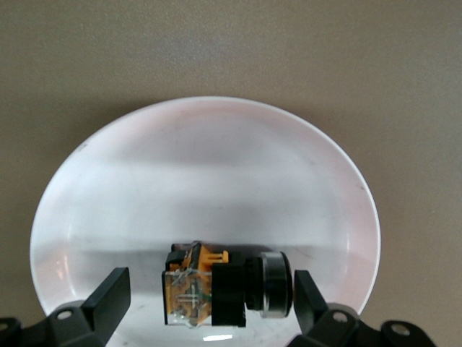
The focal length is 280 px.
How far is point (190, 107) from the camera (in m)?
0.13
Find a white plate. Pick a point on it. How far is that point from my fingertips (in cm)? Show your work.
Where the fingertips would meet: pixel (214, 276), depth ≈ 16.4 cm
White plate: pixel (220, 170), depth ≈ 15.0 cm
Ahead = object depth - fingertip depth = 15.0 - 16.4 = -1.4 cm
Right of the fingertips ≈ 0.4 cm
Down from the fingertips ≈ -6.2 cm
Distance = √(ahead² + right² + down²) = √((-1.4)² + 0.4² + (-6.2)²) = 6.4 cm
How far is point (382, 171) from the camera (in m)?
0.16
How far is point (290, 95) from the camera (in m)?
0.14
